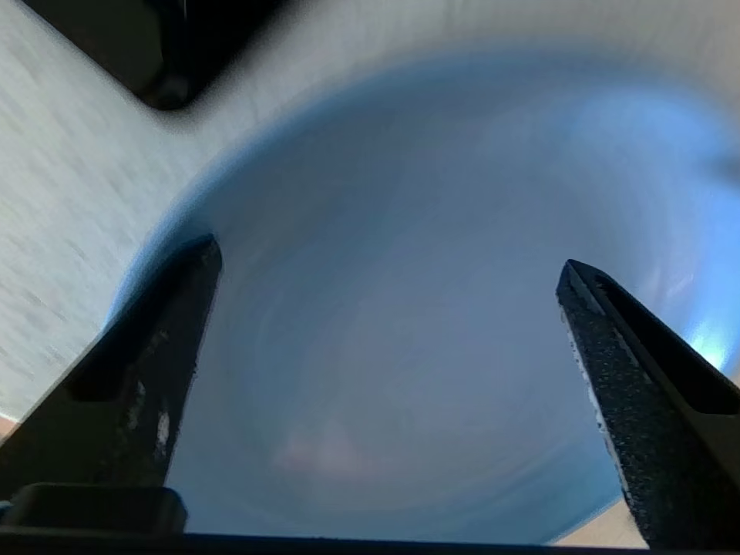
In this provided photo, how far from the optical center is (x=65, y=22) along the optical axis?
0.105 metres

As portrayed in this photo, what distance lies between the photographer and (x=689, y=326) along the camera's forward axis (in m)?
0.218

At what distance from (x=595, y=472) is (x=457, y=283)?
123 millimetres

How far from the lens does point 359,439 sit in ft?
0.637

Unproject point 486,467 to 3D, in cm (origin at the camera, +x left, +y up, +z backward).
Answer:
(-5.2, -8.5, -22.5)

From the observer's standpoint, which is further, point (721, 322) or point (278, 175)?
point (721, 322)

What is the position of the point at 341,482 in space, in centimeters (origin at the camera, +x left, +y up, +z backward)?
(1.2, -8.2, -19.8)

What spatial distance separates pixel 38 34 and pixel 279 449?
144mm

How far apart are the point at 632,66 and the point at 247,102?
0.115m

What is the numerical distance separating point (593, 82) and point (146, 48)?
126 mm

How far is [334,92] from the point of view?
0.435 ft

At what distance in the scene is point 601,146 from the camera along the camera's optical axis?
168mm

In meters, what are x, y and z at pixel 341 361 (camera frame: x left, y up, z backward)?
(0.010, -0.030, -0.176)

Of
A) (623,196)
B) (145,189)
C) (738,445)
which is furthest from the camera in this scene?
(623,196)

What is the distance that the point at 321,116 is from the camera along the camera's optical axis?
13.4 centimetres

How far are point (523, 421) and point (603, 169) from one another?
0.110 meters

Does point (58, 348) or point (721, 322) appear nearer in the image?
point (58, 348)

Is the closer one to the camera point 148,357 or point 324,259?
point 148,357

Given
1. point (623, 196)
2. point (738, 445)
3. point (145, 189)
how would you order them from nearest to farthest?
1. point (738, 445)
2. point (145, 189)
3. point (623, 196)

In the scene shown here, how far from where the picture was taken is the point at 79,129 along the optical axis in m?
0.118

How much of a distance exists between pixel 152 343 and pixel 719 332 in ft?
0.763

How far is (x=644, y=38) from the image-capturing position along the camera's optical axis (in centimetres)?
15.2

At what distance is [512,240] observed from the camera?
0.574ft
